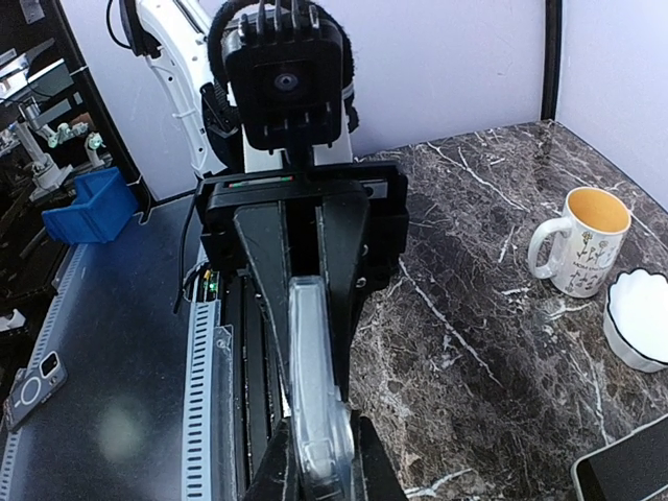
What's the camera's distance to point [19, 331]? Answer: about 20.8 inches
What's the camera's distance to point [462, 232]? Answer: about 20.3 inches
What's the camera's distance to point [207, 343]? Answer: about 18.1 inches
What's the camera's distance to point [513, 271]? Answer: about 17.4 inches
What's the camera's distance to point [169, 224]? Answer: about 27.4 inches
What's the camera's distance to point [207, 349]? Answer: about 17.8 inches
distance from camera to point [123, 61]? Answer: about 21.8 inches
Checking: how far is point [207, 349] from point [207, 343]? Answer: about 0.4 inches
